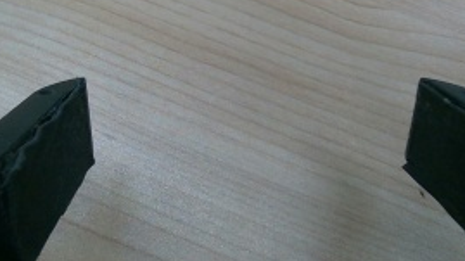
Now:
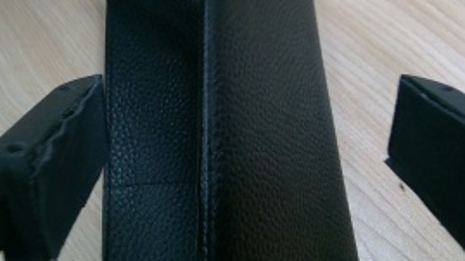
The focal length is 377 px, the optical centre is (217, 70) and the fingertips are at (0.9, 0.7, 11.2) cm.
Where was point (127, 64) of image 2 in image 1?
out of view
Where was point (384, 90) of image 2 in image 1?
[28, 24]
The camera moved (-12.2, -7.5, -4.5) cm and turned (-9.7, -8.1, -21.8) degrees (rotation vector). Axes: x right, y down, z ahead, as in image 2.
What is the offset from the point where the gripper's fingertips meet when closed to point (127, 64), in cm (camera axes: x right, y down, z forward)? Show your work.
Same point in image 1: out of view, so can't triangulate
Depth by eye ~ 17.9 cm
Right of the camera = (x - centre x) * depth / focal length = (127 - 217) * 17.9 / 377 = -4.3 cm
Down from the camera = (y - centre y) * depth / focal length = (64 - 70) * 17.9 / 377 = -0.3 cm
From the fingertips = (right, down, depth) - fingertips = (-4.3, -0.3, 17.9) - (0.9, 0.7, 11.2) = (-5.2, -1.0, 6.7) cm
Between the fingers? no
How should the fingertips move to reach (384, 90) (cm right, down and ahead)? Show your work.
Same point in image 1: (28, 24)
Lens distortion: small
Corrected for the turn = (28, 24) rotated by (9.7, 8.1, 21.8) degrees = (124, -95)
Shift in x = 124 - 384 = -260 px
Pixels from centre = 124 - 217 = -93 px
Depth = (focal length * move right - pixels from centre * move ahead) / shift = (377 * (-12.2) - (-93) * (-4.5)) / (-260) = (-4599.4 - 418.5) / (-260) = -5017.9 / (-260) = 19.3 cm
Right of the camera = (x - centre x) * depth / focal length = (384 - 217) * 19.3 / 377 = 8.5 cm
Down from the camera = (y - centre y) * depth / focal length = (90 - 70) * 19.3 / 377 = 1.0 cm
From the fingertips = (right, down, depth) - fingertips = (8.5, 1.0, 19.3) - (0.9, 0.7, 11.2) = (7.6, 0.3, 8.1) cm
Between the fingers? no
